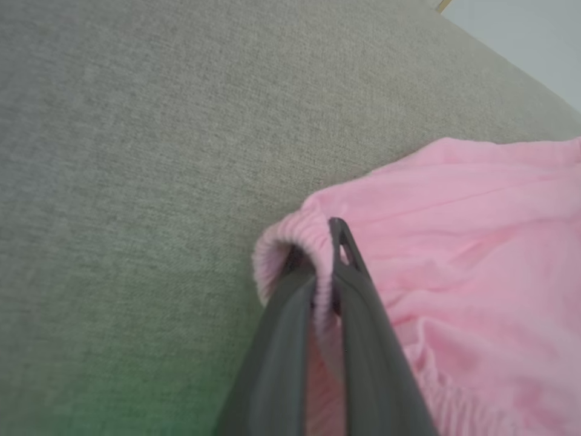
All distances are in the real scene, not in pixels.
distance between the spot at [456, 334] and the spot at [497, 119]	0.18 meters
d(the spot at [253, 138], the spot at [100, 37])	0.07 meters
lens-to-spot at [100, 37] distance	0.11 meters
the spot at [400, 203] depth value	0.14 meters
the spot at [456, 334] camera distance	0.12 meters
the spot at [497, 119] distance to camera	0.21 meters
